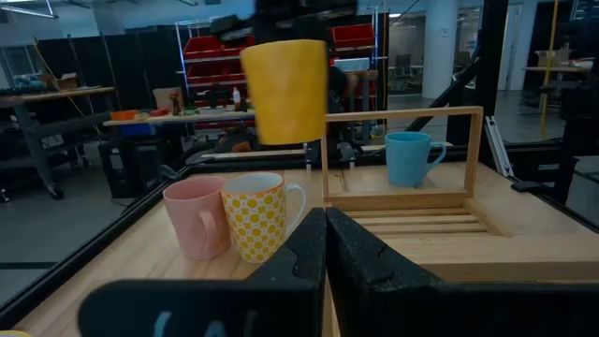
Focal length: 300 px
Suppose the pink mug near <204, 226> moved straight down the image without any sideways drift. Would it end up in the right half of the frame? No.
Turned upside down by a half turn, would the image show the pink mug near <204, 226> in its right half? Yes.
